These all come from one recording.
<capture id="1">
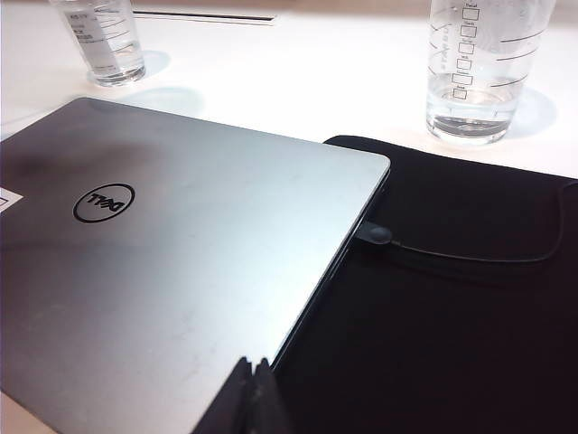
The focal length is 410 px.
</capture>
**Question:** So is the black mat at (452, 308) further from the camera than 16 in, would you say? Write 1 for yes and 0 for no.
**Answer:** 0

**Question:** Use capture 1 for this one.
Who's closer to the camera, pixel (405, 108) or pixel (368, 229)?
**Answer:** Pixel (368, 229)

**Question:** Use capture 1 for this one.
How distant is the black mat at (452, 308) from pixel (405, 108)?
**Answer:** 8.9 in

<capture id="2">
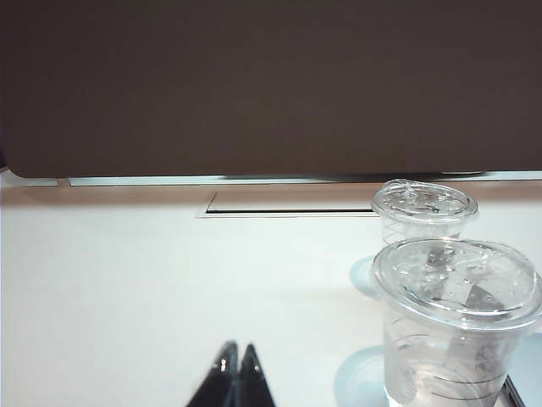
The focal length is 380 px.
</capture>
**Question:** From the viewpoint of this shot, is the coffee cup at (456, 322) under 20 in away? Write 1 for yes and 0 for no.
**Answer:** 1

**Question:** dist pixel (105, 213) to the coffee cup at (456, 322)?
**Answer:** 23.8 in

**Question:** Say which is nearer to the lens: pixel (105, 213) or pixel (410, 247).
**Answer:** Pixel (410, 247)

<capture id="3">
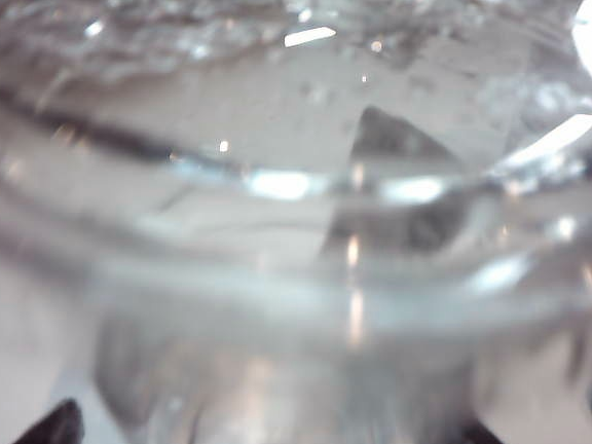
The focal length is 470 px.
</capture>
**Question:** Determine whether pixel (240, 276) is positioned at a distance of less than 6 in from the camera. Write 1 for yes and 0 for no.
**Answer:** 0

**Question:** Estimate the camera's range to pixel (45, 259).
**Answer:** 8.0 in

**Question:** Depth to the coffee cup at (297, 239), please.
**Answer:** 8.7 in

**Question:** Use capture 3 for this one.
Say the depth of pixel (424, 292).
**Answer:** 7.9 in

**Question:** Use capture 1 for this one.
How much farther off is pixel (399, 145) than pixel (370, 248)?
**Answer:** 4.0 in

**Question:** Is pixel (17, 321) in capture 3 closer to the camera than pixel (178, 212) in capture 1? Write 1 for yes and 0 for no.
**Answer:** 1

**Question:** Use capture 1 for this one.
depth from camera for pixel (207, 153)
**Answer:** 12.3 in

